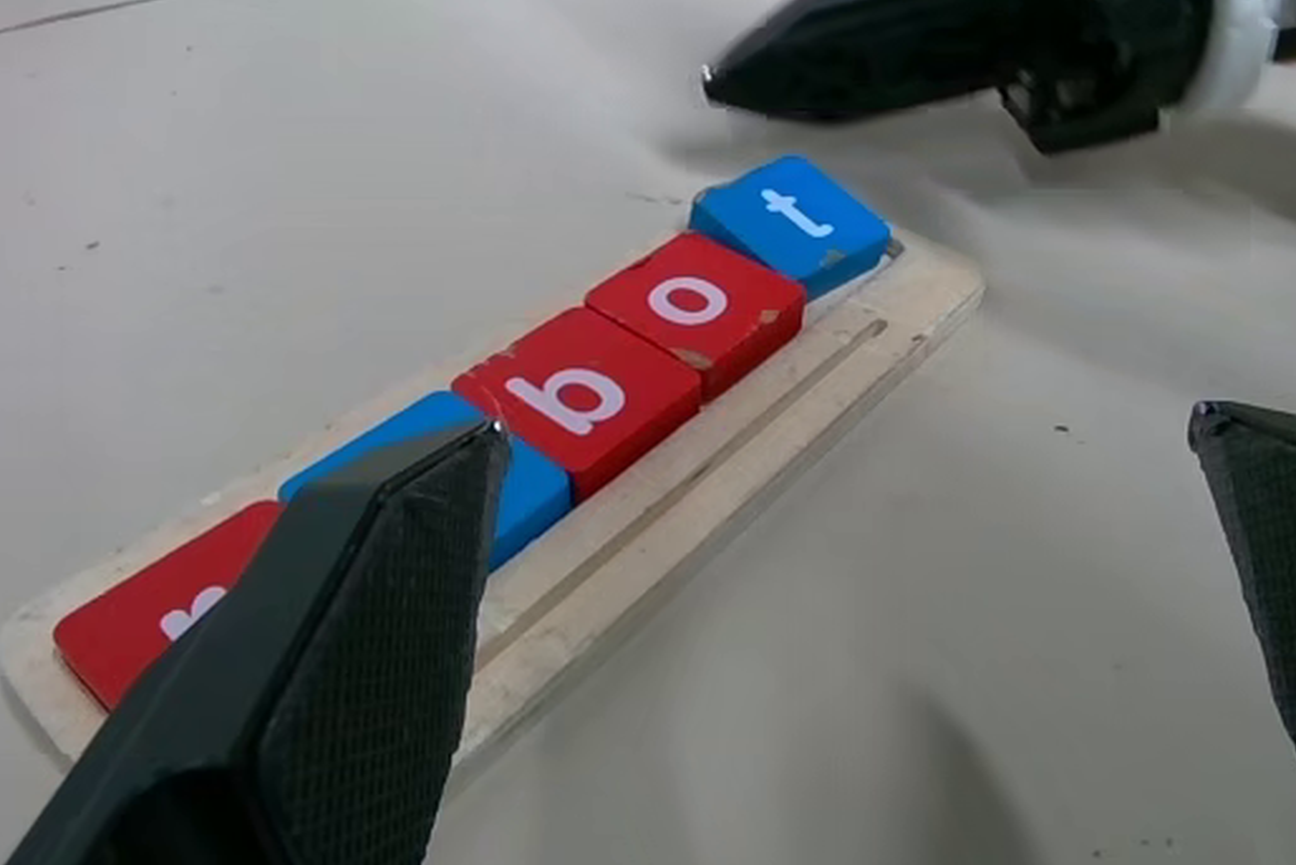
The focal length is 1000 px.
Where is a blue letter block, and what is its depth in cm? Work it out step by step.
Location: (785, 215)
Endpoints: (730, 184), (873, 265)
Span in pixels = √((873 − 730)² + (265 − 184)²) = 164 px
True span ≈ 3.5 cm
Depth = focal length × true span / span in pixels = 1000 × 3.5 / 164 = 21.3 cm
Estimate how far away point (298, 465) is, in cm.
14.9
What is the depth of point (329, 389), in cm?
16.5
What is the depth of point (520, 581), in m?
0.136
